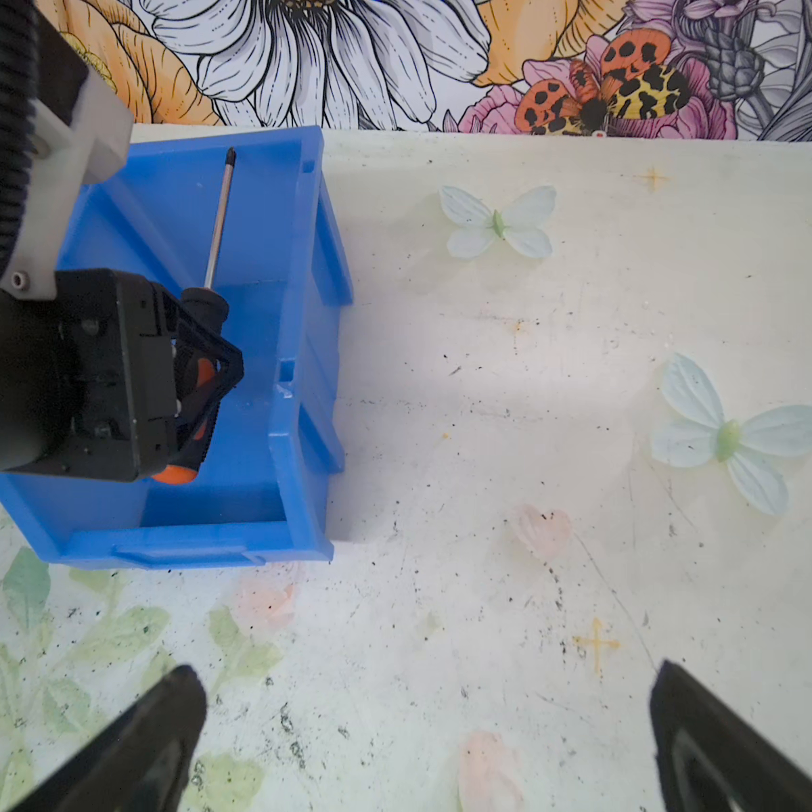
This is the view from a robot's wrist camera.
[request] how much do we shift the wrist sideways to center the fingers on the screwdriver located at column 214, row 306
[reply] 4.4in left
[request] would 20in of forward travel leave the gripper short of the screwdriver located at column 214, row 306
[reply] nope
